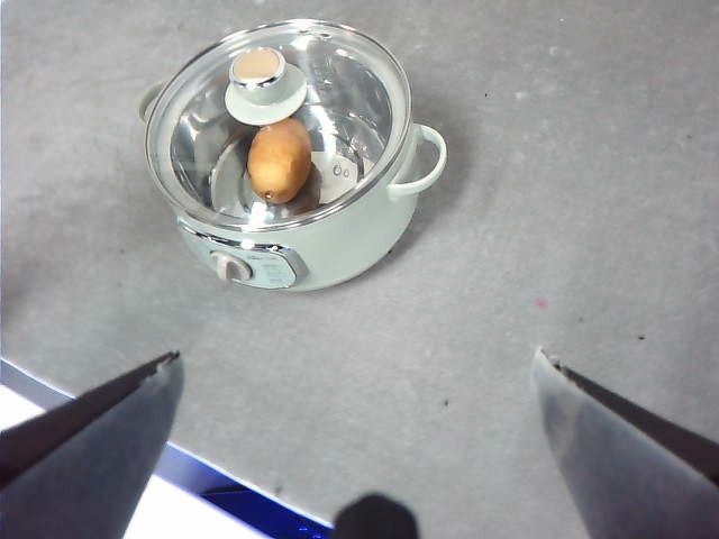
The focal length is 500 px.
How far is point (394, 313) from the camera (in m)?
0.499
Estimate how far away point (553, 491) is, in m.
0.415
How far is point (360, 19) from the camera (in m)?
0.695
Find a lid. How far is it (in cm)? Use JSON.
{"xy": [353, 112], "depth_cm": 51.8}
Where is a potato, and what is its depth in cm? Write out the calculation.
Position in the image: (281, 151)
Edges: (248, 160), (310, 160)
Size in pixels = 310 - 248 = 62 px
Actual size ≈ 5.9 cm
Depth = focal length * actual size / size in pixels = 500 * 5.9 / 62 = 47.6 cm
